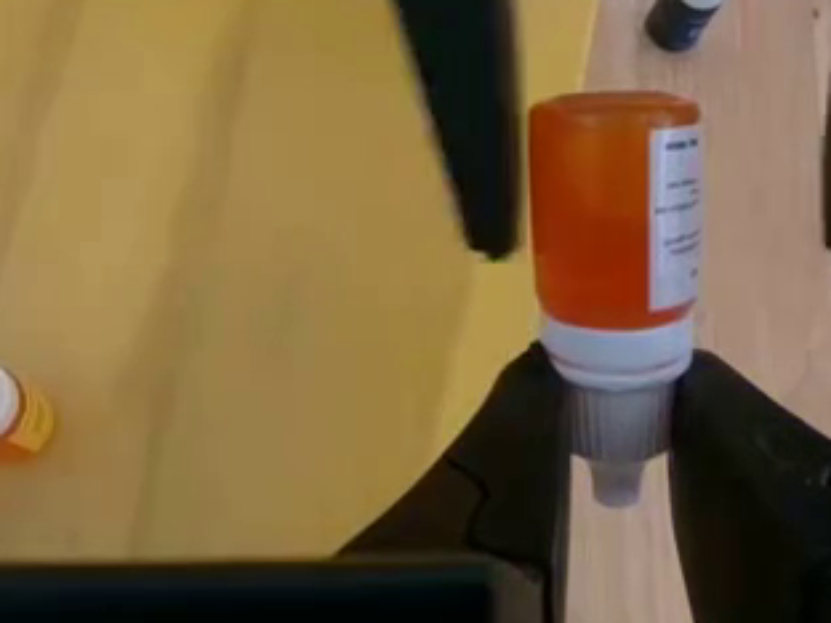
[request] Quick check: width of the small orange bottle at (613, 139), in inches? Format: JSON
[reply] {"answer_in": 0.7}
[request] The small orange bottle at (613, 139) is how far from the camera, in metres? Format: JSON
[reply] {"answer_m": 0.091}
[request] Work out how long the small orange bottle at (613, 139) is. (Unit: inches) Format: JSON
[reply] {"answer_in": 1.9}
